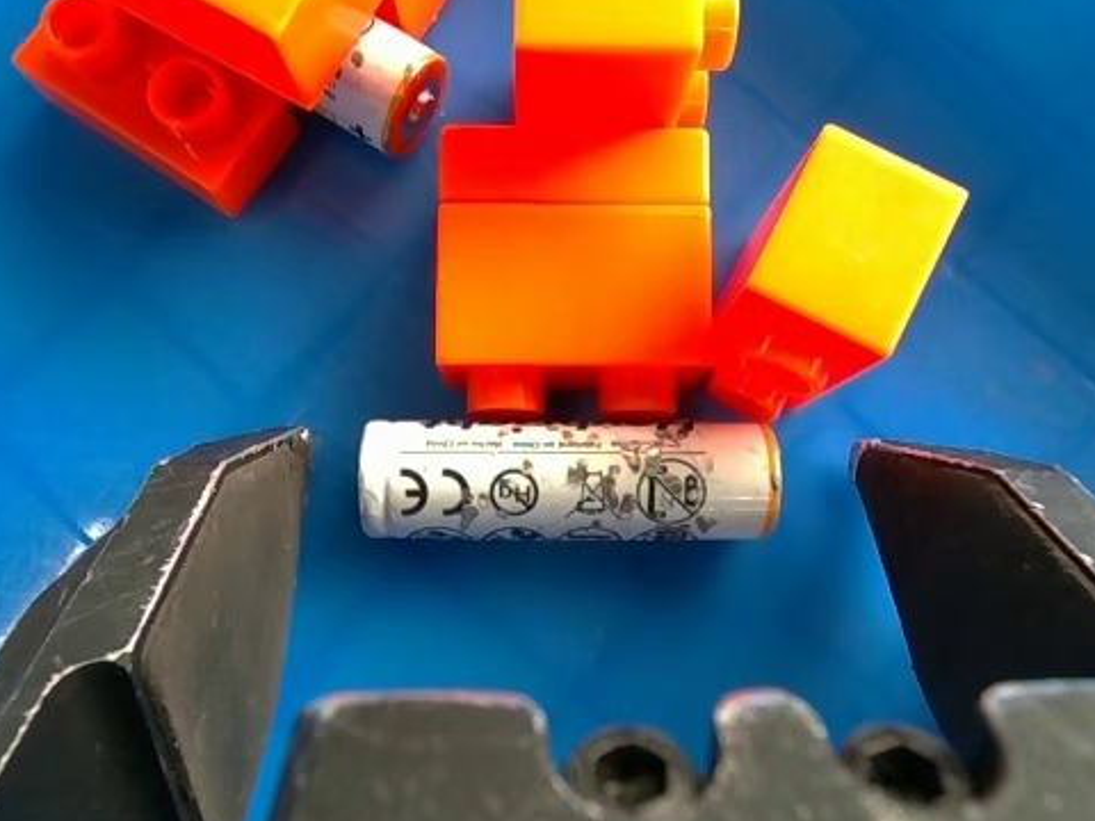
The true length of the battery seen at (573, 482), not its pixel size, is 1.9 inches.
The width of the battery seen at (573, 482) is 0.5 inches.
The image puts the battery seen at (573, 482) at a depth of 3.9 inches.
